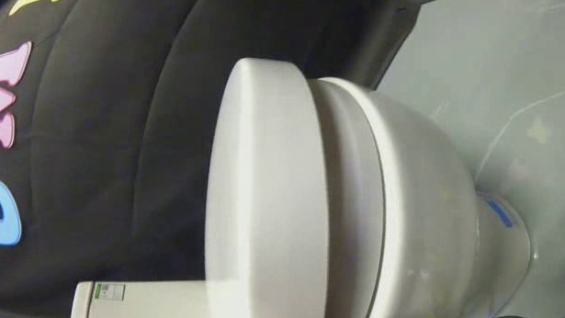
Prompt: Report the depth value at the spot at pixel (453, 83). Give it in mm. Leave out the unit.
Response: 561

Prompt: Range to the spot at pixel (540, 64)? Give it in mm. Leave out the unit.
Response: 360

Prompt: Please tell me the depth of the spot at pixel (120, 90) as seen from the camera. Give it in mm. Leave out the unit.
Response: 688

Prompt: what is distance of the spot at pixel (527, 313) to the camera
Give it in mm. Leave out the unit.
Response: 260

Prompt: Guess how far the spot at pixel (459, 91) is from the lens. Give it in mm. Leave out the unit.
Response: 538

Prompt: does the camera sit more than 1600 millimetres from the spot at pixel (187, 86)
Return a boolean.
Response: False

